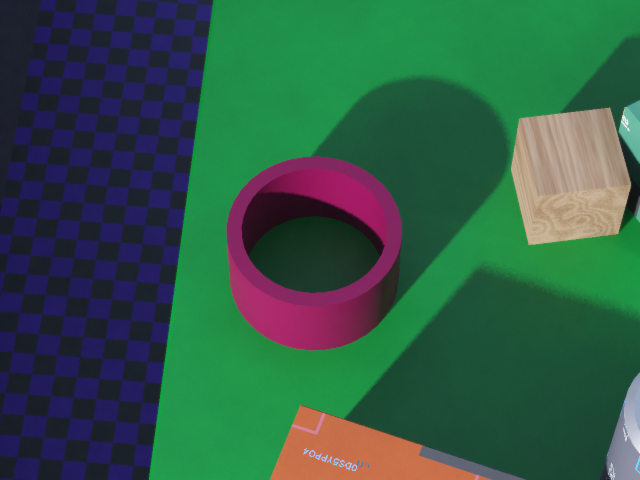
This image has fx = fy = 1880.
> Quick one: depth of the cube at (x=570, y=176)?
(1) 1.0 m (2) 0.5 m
(1)
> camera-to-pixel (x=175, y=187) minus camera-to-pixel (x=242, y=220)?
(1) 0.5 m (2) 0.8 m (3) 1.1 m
(3)
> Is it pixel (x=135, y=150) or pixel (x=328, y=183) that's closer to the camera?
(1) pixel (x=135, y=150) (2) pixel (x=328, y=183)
(2)
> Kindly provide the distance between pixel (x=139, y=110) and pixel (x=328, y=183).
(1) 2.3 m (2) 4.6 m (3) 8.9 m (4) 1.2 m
(4)
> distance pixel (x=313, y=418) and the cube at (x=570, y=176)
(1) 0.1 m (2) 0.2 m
(2)
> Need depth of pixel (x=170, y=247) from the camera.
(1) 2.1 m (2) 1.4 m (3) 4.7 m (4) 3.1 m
(1)
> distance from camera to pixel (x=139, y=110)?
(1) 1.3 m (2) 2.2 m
(2)
